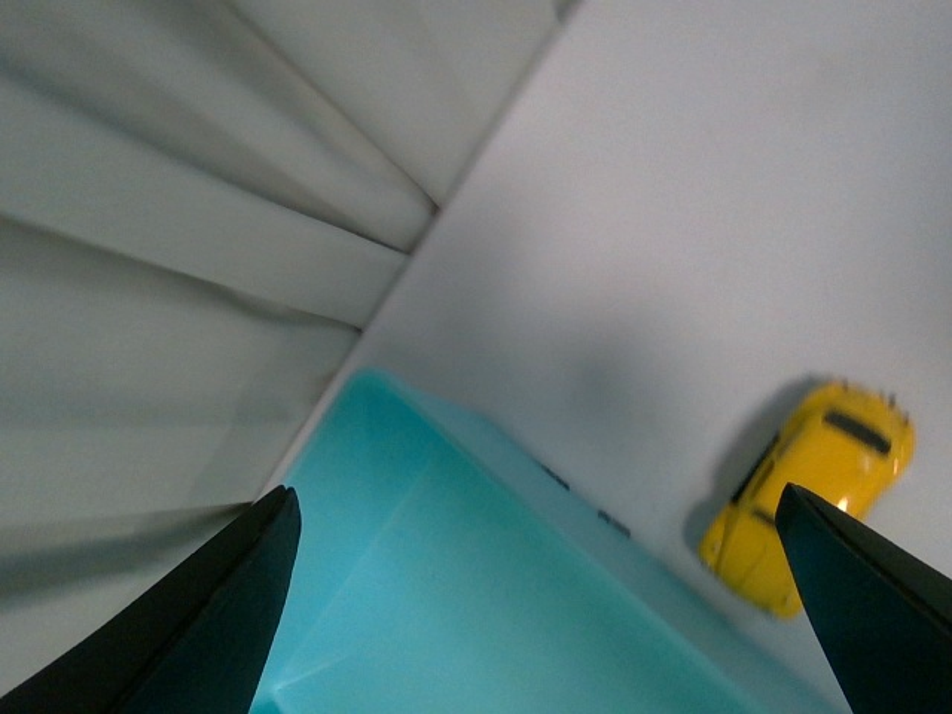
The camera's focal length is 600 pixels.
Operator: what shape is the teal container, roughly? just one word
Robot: rectangular
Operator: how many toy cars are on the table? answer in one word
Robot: one
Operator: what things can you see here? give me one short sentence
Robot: there's a yellow toy car, a teal bin, a pale curtain or cloth, and two black gripper fingers on a light surface.
Operator: Give the horizontal offset in the image from the fingertips to the toy @ (x=833, y=454). Use centimeters. A rough figure will do.
Robot: Right by 13 centimetres
Operator: How far is it from the fingertips to the bin @ (x=476, y=595), in centimeters? A rough figure will do.
Robot: About 24 centimetres
